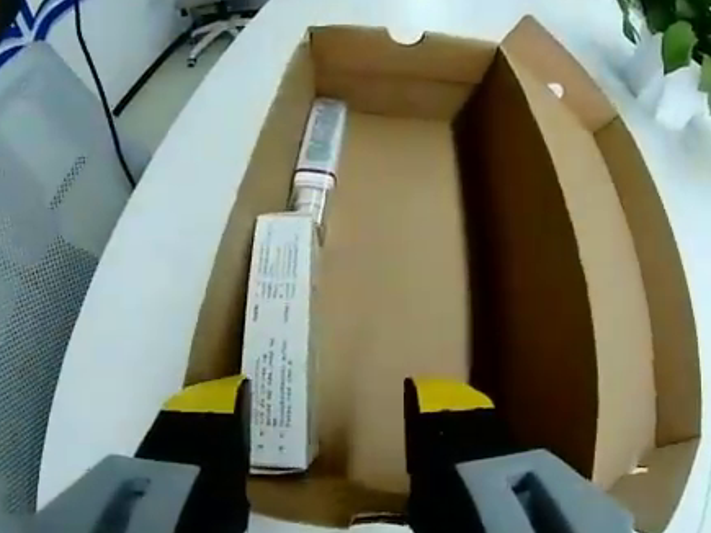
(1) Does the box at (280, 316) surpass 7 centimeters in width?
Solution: no
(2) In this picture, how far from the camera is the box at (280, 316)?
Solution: 14 centimeters
